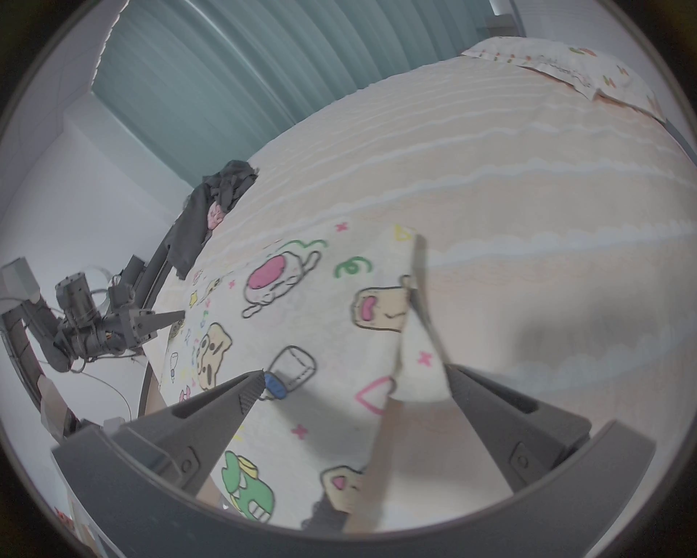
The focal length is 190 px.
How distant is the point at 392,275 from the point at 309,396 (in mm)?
79

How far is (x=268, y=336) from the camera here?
103mm

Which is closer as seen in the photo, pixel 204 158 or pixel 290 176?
pixel 290 176

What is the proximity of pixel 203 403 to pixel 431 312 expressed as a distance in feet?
0.378

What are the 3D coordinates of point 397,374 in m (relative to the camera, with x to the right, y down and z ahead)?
(0.024, 0.046, 0.083)

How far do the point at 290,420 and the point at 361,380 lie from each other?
4.4cm

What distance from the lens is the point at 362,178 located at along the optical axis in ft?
0.678

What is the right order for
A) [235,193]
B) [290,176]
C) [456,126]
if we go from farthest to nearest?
[235,193] → [290,176] → [456,126]

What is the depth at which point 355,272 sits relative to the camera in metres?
0.110

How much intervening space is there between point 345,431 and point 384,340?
4.8 cm

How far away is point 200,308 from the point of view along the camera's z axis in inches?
5.81

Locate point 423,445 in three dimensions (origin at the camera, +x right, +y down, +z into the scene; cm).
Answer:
(3.7, 8.1, 6.9)

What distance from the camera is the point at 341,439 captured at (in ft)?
0.233

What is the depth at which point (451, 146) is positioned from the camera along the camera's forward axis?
16.1 cm

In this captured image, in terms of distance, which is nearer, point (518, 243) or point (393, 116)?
point (518, 243)

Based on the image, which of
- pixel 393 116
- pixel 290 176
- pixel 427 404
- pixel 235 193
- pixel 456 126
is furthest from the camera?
pixel 235 193

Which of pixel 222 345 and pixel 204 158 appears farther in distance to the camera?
pixel 204 158

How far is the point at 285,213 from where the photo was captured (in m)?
0.264

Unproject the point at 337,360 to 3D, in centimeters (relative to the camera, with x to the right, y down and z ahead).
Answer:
(-0.5, 4.0, 8.9)

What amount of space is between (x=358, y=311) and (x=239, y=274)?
9.4 cm

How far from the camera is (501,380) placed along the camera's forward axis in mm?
67

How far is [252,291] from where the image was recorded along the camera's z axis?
0.379ft

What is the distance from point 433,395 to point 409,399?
0.041ft
